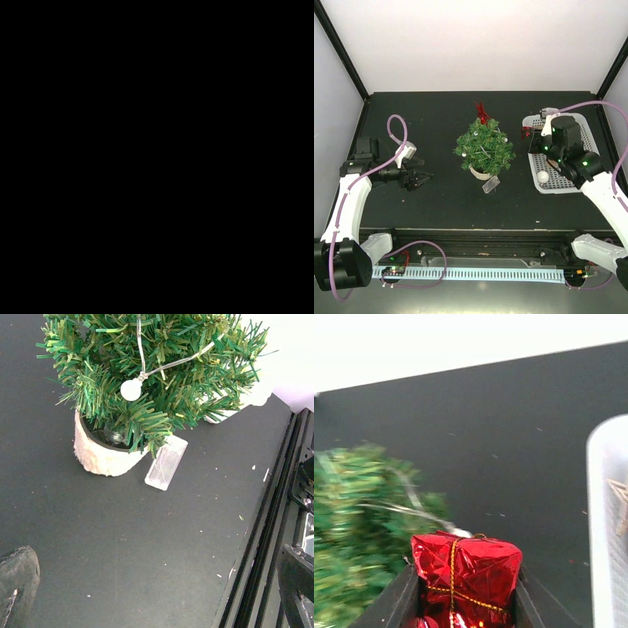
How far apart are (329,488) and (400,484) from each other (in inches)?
1.95

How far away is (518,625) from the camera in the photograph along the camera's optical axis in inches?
3.11

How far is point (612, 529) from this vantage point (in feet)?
0.910

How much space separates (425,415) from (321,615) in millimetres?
476

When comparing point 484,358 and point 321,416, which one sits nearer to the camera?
point 484,358

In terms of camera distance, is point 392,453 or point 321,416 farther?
point 321,416

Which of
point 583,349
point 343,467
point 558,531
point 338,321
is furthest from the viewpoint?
point 338,321

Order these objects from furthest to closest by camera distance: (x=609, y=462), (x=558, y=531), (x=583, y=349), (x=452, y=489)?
1. (x=583, y=349)
2. (x=452, y=489)
3. (x=558, y=531)
4. (x=609, y=462)

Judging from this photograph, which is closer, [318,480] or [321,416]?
[318,480]

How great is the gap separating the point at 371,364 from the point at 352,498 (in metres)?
0.592

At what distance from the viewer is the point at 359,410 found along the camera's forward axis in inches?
26.86

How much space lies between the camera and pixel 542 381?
0.520m

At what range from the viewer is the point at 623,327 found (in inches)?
19.23

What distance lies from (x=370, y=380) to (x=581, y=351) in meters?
0.497

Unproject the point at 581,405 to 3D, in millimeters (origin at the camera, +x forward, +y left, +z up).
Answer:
(462, -172, 102)

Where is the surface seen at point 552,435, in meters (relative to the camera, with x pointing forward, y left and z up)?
(0.452, -0.124, 0.054)

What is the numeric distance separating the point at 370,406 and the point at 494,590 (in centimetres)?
67.0

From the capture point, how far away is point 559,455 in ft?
1.409

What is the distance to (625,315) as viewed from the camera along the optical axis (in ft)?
1.547

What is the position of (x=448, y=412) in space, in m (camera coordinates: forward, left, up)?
(0.564, 0.044, 0.113)

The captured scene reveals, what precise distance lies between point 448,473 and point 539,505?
0.163 m

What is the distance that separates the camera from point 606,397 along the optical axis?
453 mm

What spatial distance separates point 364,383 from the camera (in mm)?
740
